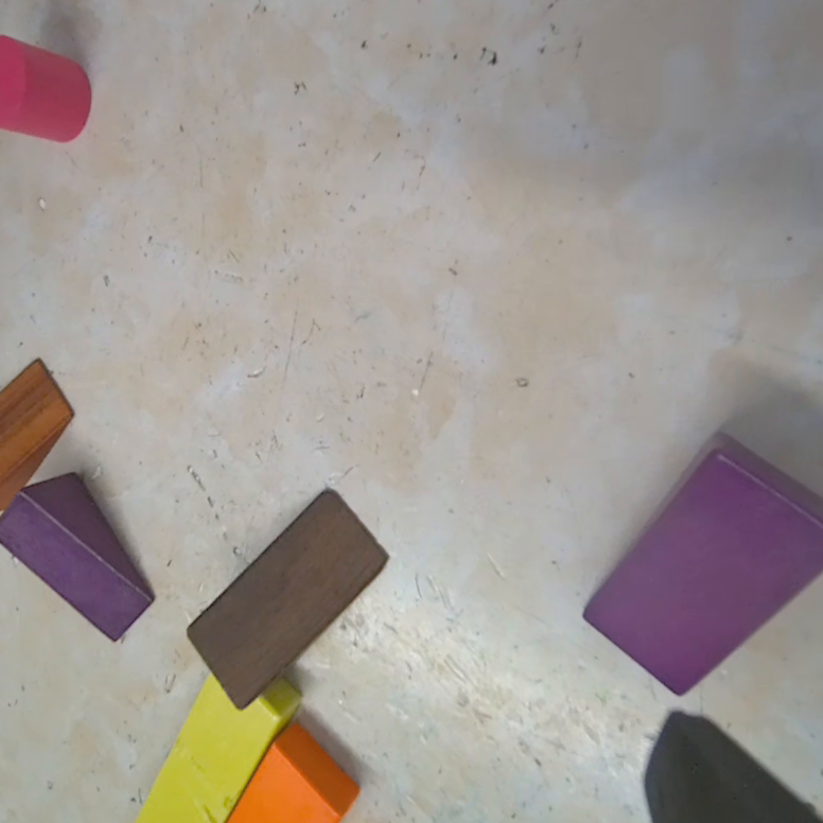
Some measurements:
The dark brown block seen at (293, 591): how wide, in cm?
Around 2.9 centimeters
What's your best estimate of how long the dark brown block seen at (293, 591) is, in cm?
Around 6.4 centimeters
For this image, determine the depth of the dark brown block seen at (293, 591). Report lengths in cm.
Around 22.4 centimeters
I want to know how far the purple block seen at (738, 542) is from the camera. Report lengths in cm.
Around 15.6 centimeters
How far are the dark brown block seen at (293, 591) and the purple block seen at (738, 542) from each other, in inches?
Around 4.9 inches
